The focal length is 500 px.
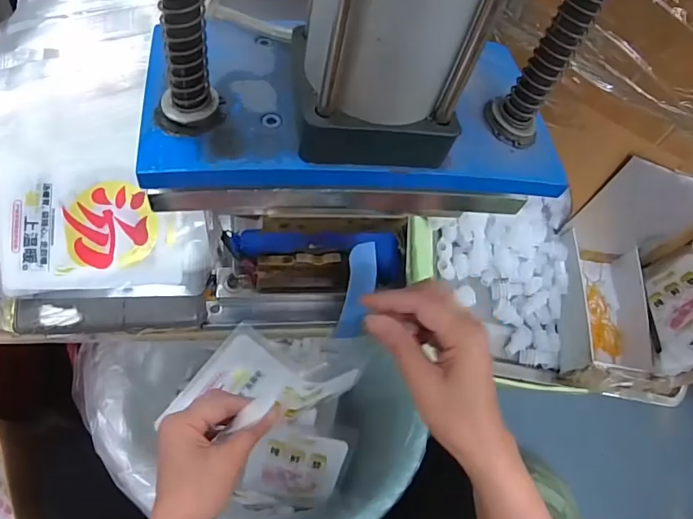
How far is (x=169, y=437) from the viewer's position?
31.9 cm

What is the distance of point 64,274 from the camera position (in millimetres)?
383

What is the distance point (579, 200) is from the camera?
17.69 inches

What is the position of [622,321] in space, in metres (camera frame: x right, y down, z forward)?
(0.325, 0.061, 0.513)

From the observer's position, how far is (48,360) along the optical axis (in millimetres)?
671

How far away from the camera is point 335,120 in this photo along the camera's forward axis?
21.8 cm

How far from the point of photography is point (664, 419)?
4.619ft

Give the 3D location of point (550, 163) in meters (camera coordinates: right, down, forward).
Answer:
(0.123, -0.058, 0.277)

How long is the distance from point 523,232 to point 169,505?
1.308ft

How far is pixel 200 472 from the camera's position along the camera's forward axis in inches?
12.15

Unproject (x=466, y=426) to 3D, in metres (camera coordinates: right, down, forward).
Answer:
(0.081, 0.105, 0.307)

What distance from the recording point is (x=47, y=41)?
15.68 inches

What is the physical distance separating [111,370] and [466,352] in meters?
0.394

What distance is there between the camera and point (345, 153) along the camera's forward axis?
0.783ft

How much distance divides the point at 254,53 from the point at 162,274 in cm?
22.1
